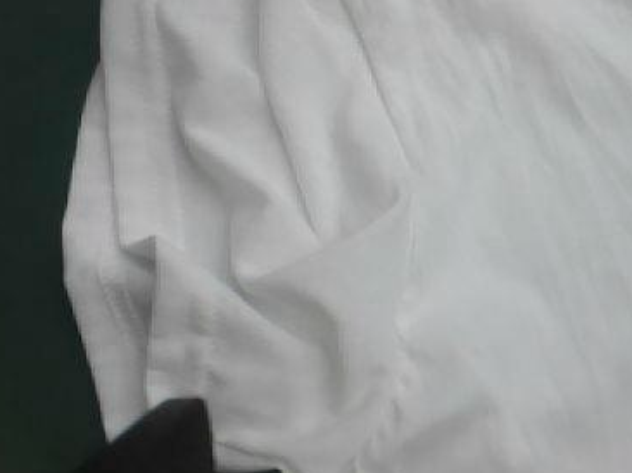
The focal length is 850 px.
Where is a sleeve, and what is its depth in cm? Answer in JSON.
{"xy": [246, 263], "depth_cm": 26.7}
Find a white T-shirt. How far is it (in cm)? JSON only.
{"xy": [544, 151], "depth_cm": 29.7}
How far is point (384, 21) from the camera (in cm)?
29.0
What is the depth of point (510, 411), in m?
0.28
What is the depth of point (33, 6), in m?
0.28
